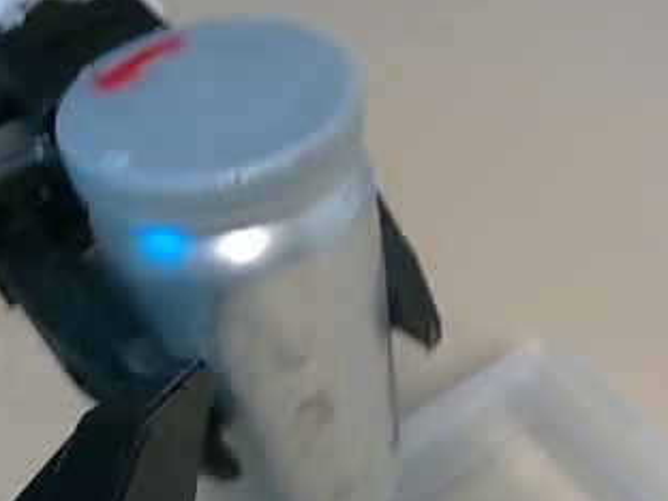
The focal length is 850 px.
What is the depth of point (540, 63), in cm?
51.1
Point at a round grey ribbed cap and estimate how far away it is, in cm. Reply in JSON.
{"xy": [210, 125], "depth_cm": 13.6}
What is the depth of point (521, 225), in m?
0.412
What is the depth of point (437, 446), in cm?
32.8
